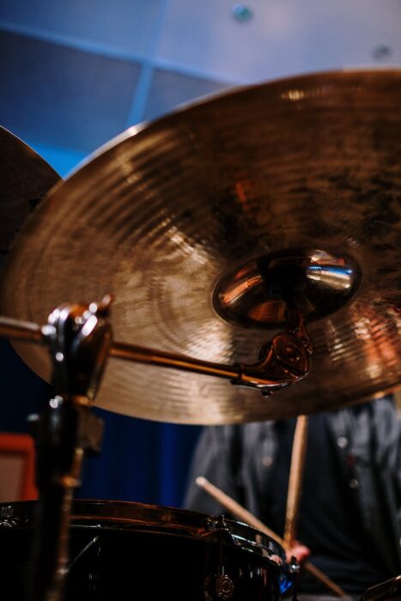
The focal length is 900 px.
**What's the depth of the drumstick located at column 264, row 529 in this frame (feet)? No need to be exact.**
5

